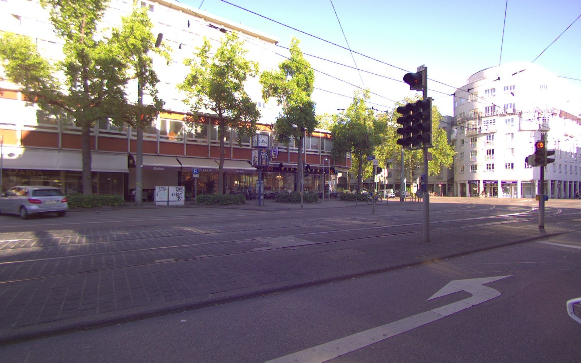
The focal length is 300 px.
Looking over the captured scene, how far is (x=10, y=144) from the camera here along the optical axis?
68.4ft

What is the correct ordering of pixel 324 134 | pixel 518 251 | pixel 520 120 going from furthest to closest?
pixel 520 120, pixel 324 134, pixel 518 251

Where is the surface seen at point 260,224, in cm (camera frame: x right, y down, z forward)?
(-112, 139, 1048)

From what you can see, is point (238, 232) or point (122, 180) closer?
point (238, 232)

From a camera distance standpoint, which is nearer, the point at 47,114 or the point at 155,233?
the point at 155,233

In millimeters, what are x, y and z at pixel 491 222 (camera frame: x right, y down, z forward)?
(7704, 1440, 11536)

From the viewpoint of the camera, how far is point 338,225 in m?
10.3

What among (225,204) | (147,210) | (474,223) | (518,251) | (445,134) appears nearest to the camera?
(518,251)

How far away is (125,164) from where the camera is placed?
26.3m

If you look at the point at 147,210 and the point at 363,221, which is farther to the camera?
the point at 147,210

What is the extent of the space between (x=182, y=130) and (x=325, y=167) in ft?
56.0

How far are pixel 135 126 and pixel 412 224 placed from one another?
19892mm

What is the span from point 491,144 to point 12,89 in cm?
7013

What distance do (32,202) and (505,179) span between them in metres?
69.1

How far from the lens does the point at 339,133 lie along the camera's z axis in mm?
32463

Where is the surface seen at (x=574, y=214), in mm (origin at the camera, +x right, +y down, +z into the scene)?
(14354, 1520, 15173)

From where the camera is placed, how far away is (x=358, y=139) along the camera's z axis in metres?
32.3

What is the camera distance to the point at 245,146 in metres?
30.6

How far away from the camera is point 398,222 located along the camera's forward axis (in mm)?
11527

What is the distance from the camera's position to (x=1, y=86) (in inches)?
801

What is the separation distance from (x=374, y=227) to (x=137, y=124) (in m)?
17.3

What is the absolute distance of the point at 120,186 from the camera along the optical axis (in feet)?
88.2

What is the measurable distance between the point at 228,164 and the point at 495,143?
55542 millimetres
